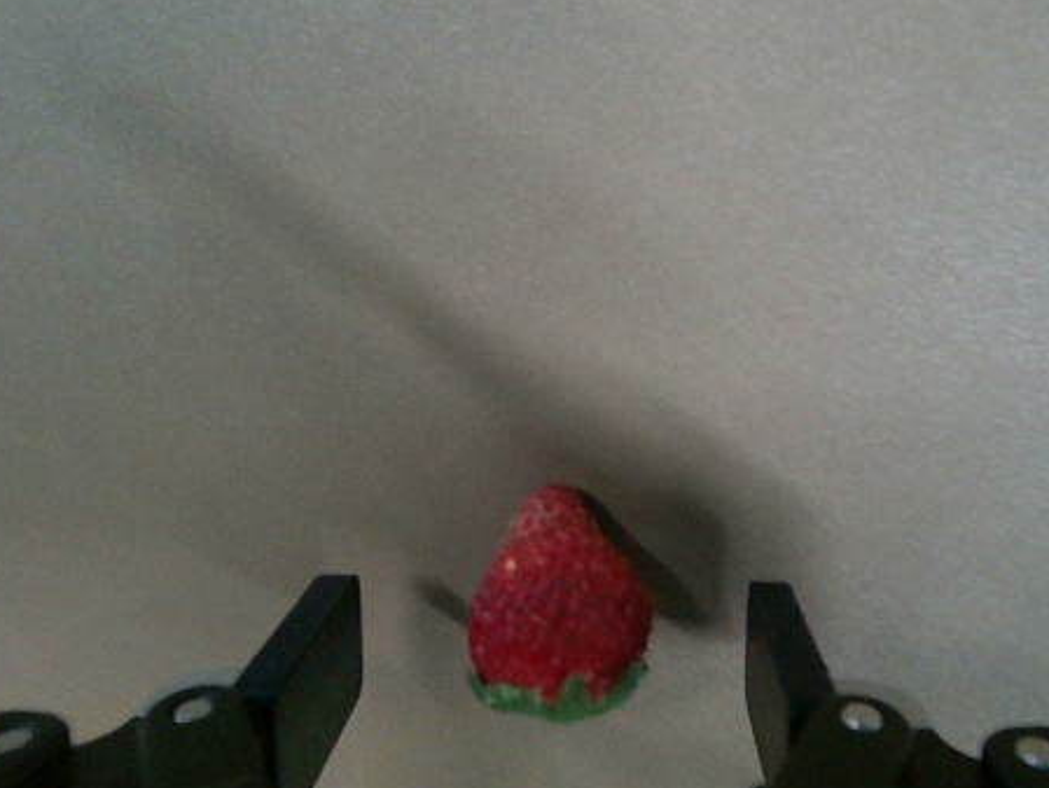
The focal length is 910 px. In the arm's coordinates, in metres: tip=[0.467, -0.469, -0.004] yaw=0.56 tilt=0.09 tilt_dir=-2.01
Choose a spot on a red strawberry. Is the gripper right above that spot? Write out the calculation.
Red strawberry: pixel (564, 609)
Spot straight below the gripper: (553, 652)
Offset right in the image ≈ 0.006 m
Offset up in the image ≈ 0.020 m
Image right, in the arm's axes = (cos(yaw), sin(yaw)) = (cos(0.56), sin(0.56)) = (0.847, 0.531)
Image up, in the arm's axes = (-sin(yaw), cos(yaw)) = (-0.531, 0.847)
Move = offset right × image right + offset up × image up = 0.006 × (0.847, 0.531) + 0.020 × (-0.531, 0.847) = (-0.006, 0.020) m
New position = tip + move = (0.467, -0.469) + (-0.006, 0.020) = (0.461, -0.449) m
Length of the move = √((-0.006)² + 0.020²) = 0.021 m
Lined up (within 0.02 m)? 0.021 ≥ 0.02, so no
